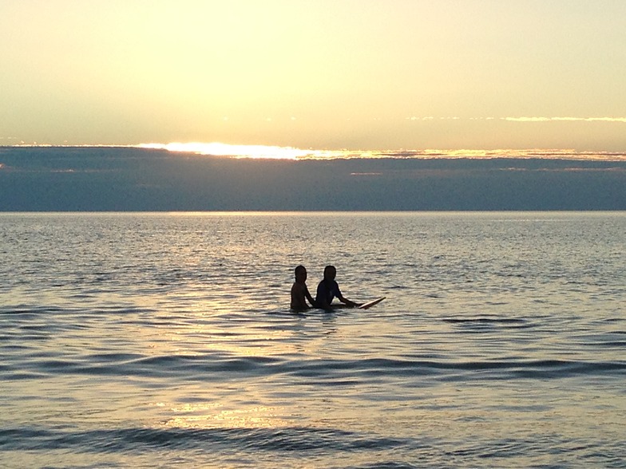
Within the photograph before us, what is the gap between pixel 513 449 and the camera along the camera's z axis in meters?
12.3

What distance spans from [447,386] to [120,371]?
21.2 ft

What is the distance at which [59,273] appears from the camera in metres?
51.3

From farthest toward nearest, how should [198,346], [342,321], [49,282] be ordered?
1. [49,282]
2. [342,321]
3. [198,346]

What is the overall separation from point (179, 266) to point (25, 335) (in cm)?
3536

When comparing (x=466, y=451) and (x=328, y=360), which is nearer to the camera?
(x=466, y=451)

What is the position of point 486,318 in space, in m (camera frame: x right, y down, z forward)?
(5.18, 2.51, 28.14)

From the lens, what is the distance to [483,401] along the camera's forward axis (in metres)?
15.3

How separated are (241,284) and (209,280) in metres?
3.62

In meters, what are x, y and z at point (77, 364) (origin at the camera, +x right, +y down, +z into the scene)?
(-4.83, 2.68, 19.38)

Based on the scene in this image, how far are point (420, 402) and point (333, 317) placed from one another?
13051 mm

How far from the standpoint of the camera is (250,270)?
55.4 metres

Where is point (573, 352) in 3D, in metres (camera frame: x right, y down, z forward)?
(5.77, 2.61, 20.89)

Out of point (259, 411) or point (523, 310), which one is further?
point (523, 310)

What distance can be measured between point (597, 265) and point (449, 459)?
48567mm

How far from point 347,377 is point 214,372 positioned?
8.82 ft

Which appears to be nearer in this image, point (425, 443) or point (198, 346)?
point (425, 443)

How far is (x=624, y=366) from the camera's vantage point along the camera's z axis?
1875 cm

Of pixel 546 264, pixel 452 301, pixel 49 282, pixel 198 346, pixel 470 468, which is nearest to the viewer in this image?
pixel 470 468

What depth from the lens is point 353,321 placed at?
27312mm

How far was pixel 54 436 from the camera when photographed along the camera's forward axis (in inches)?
518

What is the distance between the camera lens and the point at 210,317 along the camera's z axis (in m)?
28.7

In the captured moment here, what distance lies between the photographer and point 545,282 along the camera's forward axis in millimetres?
43562
